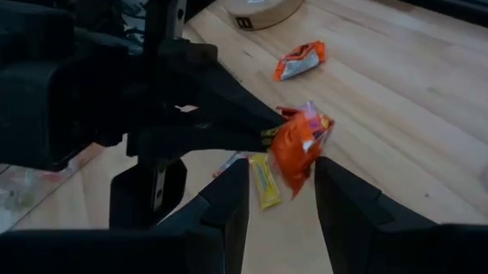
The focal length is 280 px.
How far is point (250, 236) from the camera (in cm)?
28.4
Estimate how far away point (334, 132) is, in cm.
31.6
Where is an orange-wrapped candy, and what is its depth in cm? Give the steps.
Pixel: (302, 135)
Opposite edges: (274, 137), (318, 156)
Apparent size = √((318 - 274)² + (156 - 137)²) = 48 px
Real size ≈ 2.0 cm
Depth = focal length × real size / apparent size = 280 × 2.0 / 48 = 11.7 cm
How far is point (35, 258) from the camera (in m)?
0.037
